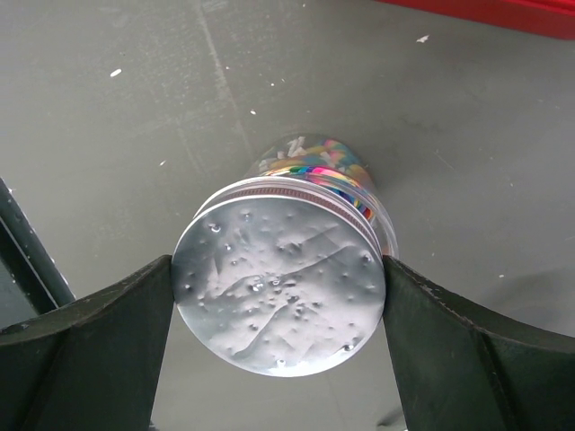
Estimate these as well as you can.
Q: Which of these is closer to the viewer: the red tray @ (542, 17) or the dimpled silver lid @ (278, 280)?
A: That would be the dimpled silver lid.
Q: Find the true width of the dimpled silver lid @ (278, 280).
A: The dimpled silver lid @ (278, 280): about 8.0 cm.
